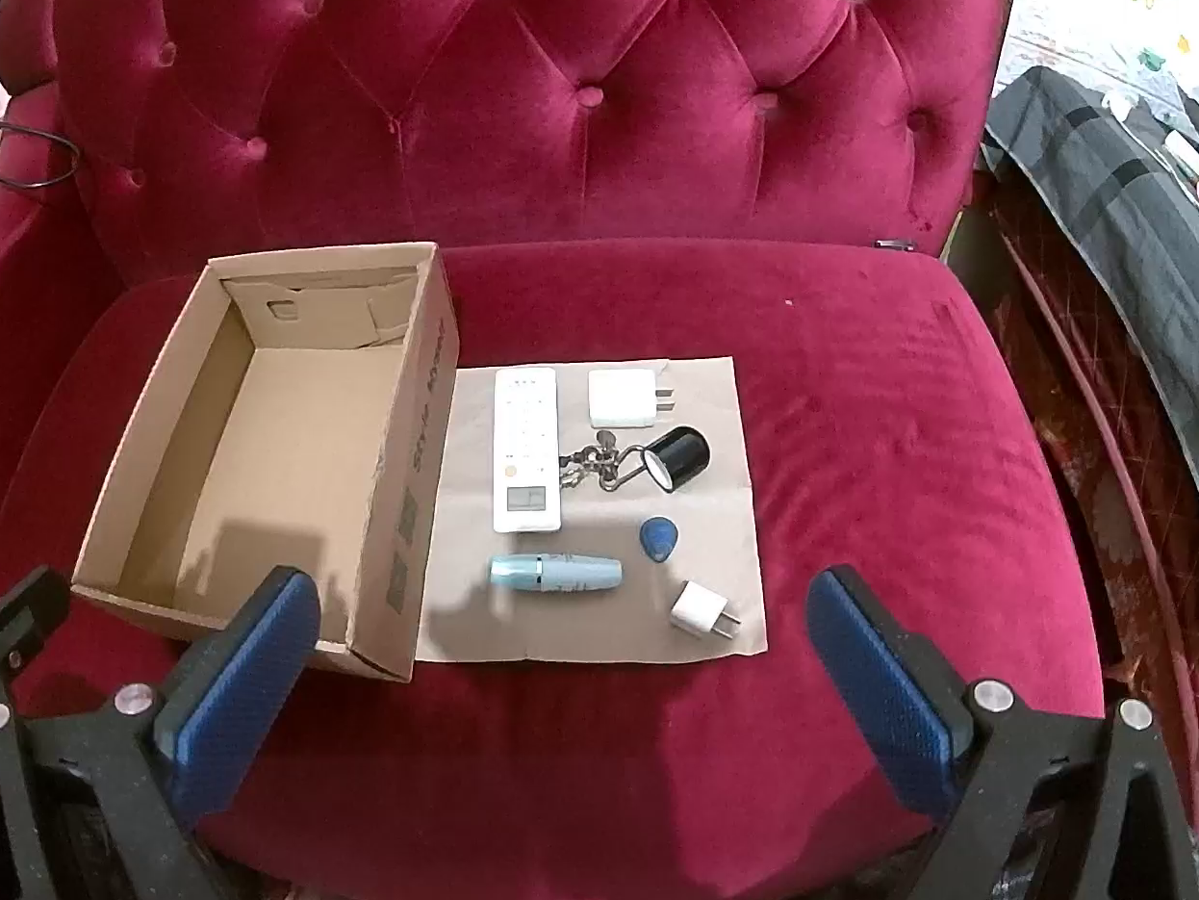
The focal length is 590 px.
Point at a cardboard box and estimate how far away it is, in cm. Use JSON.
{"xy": [292, 411], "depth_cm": 47.9}
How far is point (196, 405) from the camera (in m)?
0.42
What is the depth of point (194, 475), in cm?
42.0
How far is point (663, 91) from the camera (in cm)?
50.6
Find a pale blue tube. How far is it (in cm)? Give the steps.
Position in the image: (527, 572)
Edges: (489, 572), (622, 572)
Size in the image = 622 − 489 = 133 px
True size ≈ 8.8 cm
Depth = focal length × true size / size in the image = 590 × 8.8 / 133 = 39.0 cm
